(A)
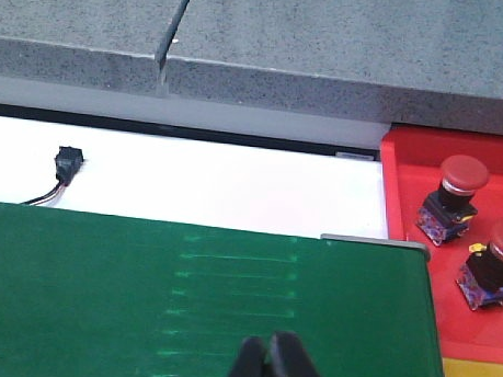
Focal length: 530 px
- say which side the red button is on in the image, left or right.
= right
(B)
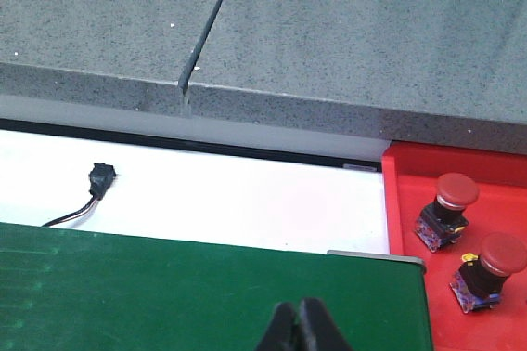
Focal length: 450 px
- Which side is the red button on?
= right
